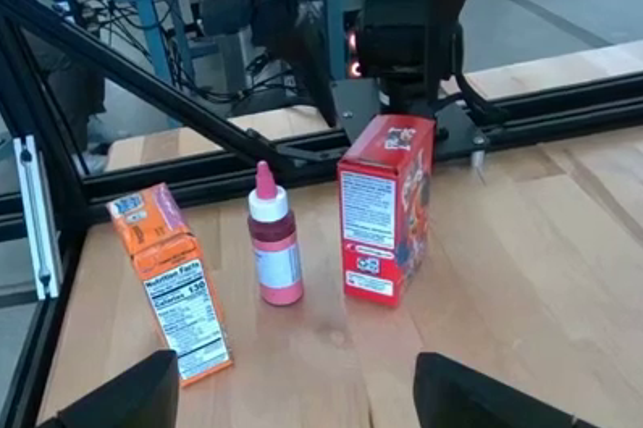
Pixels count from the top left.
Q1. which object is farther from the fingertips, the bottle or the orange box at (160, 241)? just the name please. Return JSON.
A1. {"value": "bottle"}

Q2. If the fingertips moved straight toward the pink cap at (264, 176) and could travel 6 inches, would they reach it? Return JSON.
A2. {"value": false}

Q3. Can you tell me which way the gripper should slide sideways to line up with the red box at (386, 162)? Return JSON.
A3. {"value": "right"}

